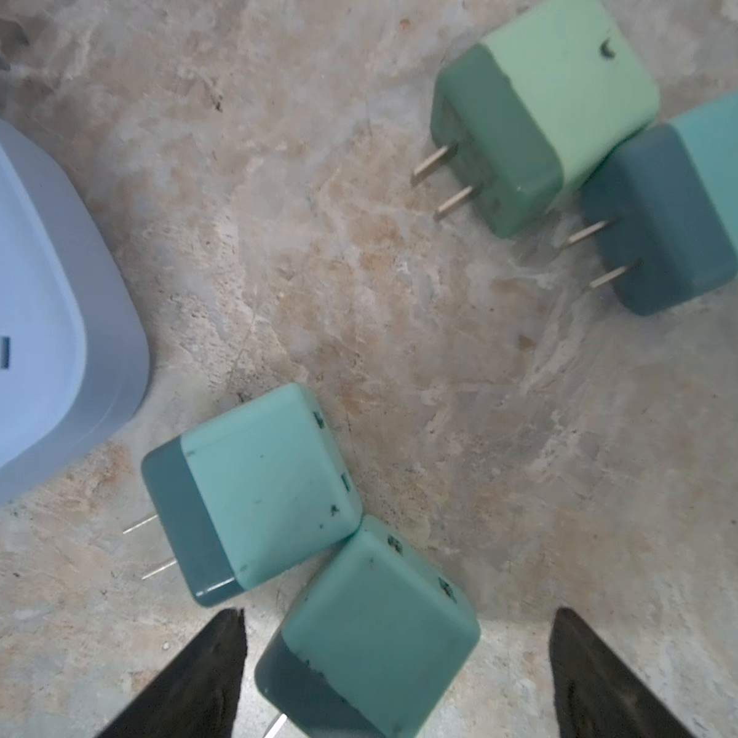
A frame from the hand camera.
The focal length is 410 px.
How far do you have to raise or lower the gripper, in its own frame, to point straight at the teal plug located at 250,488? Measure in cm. Move the gripper 2.2 cm up.
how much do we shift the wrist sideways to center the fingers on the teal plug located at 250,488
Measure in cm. Roughly 3.3 cm to the left.
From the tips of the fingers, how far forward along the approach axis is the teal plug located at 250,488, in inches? Close to 0.9 in.
